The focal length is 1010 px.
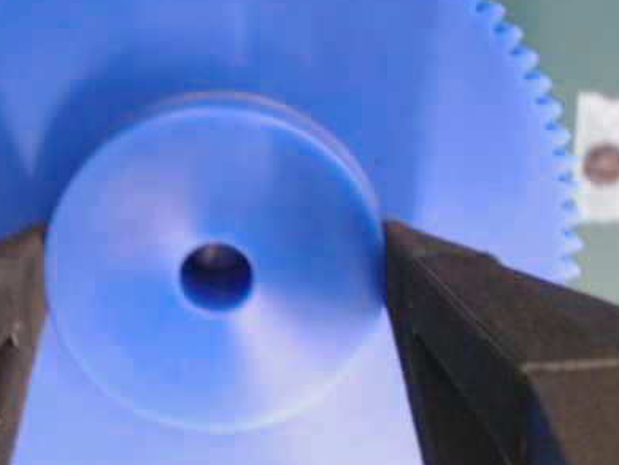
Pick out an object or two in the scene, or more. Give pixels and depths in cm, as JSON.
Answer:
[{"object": "small gear", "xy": [213, 221], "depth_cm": 13.5}]

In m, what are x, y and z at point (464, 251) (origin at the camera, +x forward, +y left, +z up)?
(0.141, -0.021, -0.003)

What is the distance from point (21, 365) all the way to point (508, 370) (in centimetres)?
7.9

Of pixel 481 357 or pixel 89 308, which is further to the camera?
pixel 89 308

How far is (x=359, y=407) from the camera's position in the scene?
0.510 ft

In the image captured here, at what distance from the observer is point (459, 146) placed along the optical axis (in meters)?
0.149

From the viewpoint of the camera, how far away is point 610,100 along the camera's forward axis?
26.4 centimetres

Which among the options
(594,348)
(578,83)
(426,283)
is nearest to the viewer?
(594,348)

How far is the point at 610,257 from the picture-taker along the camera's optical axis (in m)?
0.274

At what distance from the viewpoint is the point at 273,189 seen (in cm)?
13.4

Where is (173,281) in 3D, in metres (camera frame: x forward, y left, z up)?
(0.138, 0.019, -0.007)

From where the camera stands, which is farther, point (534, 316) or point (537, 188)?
point (537, 188)

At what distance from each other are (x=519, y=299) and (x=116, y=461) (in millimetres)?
72

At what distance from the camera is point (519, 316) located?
0.115 m

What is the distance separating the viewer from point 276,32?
14.1 cm

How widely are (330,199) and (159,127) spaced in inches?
0.97

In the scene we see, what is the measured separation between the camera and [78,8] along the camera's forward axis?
138mm

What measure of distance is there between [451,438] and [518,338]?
0.030 metres
